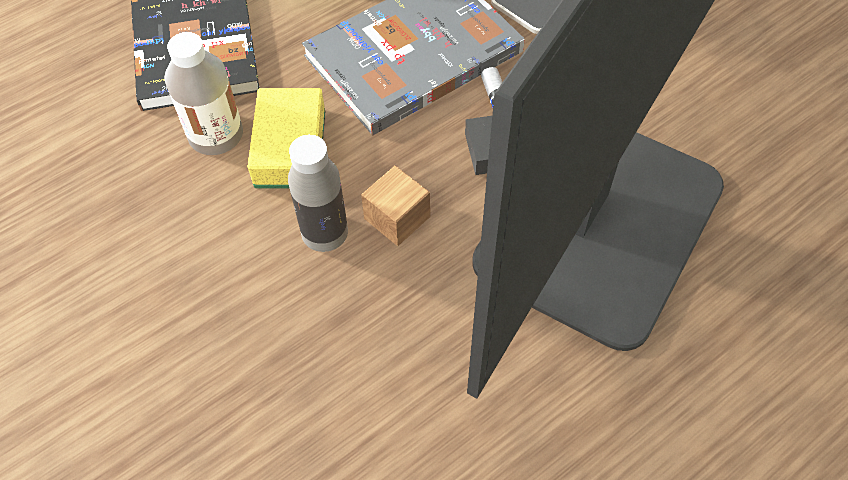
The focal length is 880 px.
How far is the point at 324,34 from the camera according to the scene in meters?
0.92

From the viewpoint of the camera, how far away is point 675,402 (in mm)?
726

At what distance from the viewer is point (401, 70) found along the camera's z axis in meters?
0.89

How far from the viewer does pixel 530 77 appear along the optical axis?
1.088ft

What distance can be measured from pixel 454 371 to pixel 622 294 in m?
0.16

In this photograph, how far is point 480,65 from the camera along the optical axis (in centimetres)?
89.6

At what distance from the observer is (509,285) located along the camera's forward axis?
49.8 centimetres

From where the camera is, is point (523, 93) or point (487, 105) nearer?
point (523, 93)

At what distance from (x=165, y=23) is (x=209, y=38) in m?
0.05

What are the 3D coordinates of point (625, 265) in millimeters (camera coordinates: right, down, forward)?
(180, 23, 781)

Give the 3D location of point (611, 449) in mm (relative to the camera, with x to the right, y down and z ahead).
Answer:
(151, 169, 706)

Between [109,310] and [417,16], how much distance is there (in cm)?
43.1

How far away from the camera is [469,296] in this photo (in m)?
0.78

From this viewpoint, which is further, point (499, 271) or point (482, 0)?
point (482, 0)

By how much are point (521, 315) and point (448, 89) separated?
14.25 inches

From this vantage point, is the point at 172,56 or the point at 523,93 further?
the point at 172,56

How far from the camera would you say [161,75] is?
89.0cm
